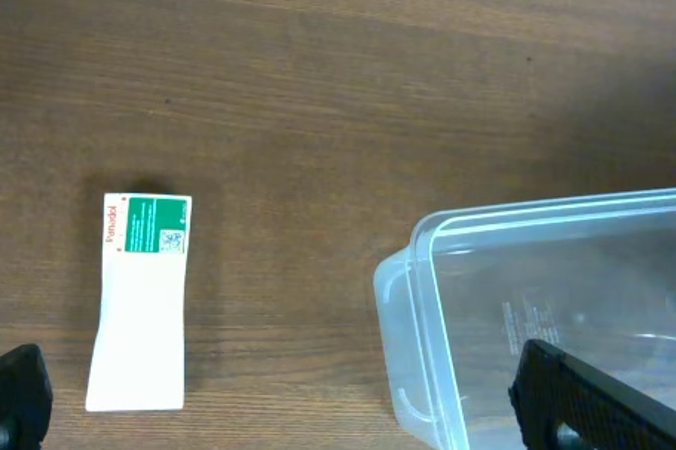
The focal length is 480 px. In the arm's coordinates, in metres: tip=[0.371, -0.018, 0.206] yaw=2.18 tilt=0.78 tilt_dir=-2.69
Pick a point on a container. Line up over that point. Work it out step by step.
Container: pixel (568, 272)
Spot straight below the gripper: (231, 357)
Error right in the picture ≈ 0.243 m
Error up in the picture ≈ 0.060 m
Picture right, in the arm's axes = (cos(yaw), sin(yaw)) = (cos(2.18), sin(2.18)) = (-0.572, 0.820)
Picture up, in the arm's axes = (-sin(yaw), cos(yaw)) = (-0.820, -0.572)
Move = error right · picture right + error up · picture up = 0.243 · (-0.572, 0.820) + 0.060 · (-0.820, -0.572) = (-0.188, 0.165) m
Goal = tip + move = (0.371, -0.018) + (-0.188, 0.165) = (0.183, 0.147) m
Distance to move = √((-0.188)² + 0.165²) = 0.250 m
Lined up before the move (within 0.02 m)? 0.250 ≥ 0.02, so no
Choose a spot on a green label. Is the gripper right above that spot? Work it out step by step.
Green label: pixel (155, 213)
Spot straight below the gripper: (231, 357)
Error right in the picture ≈ -0.050 m
Error up in the picture ≈ 0.081 m
Picture right, in the arm's axes = (cos(yaw), sin(yaw)) = (cos(2.18), sin(2.18)) = (-0.572, 0.820)
Picture up, in the arm's axes = (-sin(yaw), cos(yaw)) = (-0.820, -0.572)
Move = error right · picture right + error up · picture up = -0.050 · (-0.572, 0.820) + 0.081 · (-0.820, -0.572) = (-0.038, -0.087) m
Goal = tip + move = (0.371, -0.018) + (-0.038, -0.087) = (0.333, -0.105) m
Distance to move = √((-0.038)² + (-0.087)²) = 0.095 m
Lined up (within 0.02 m)? 0.095 ≥ 0.02, so no
